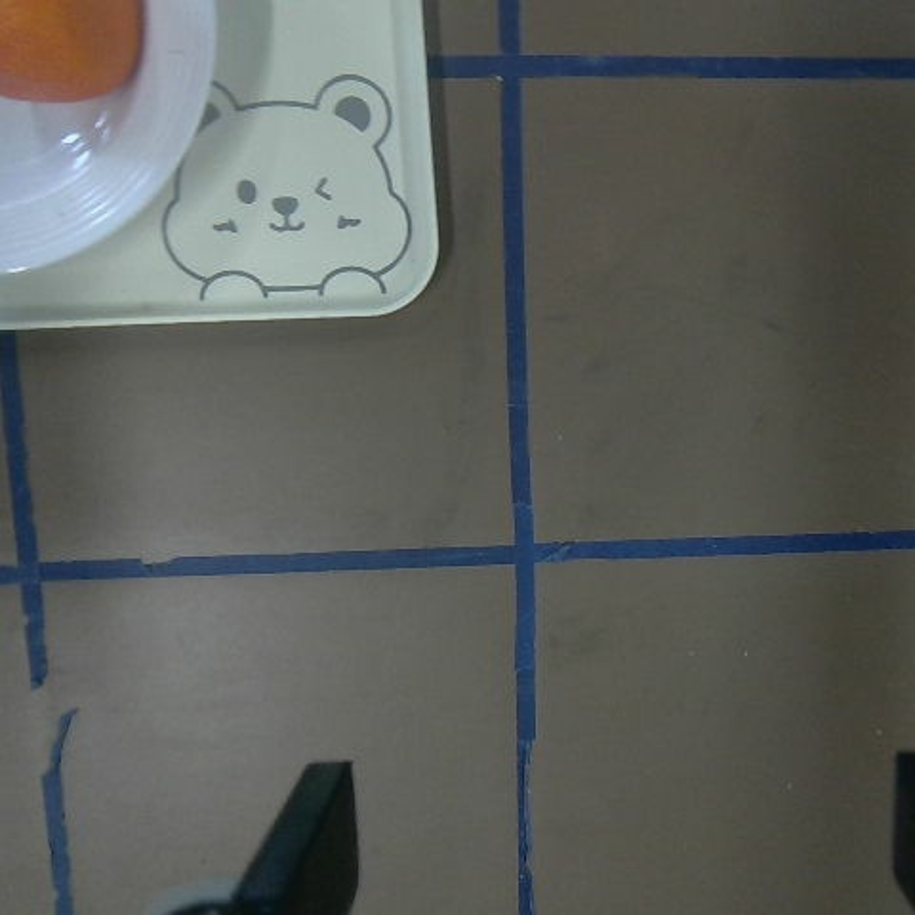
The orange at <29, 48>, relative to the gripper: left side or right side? From the hand's current position, the orange at <29, 48> is to the left.
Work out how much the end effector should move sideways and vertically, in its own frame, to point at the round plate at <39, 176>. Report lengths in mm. The alignment correction needed for the round plate at <39, 176> in the gripper's own frame is 251mm to the left and 160mm up.
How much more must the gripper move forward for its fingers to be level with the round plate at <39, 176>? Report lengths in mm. The remaining forward travel before the fingers are even with the round plate at <39, 176> is 268mm.
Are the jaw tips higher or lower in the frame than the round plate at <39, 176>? In the frame, the jaw tips appear lower than the round plate at <39, 176>.
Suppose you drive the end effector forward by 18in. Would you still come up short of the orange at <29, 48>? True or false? false
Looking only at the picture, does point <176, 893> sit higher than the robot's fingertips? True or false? False.
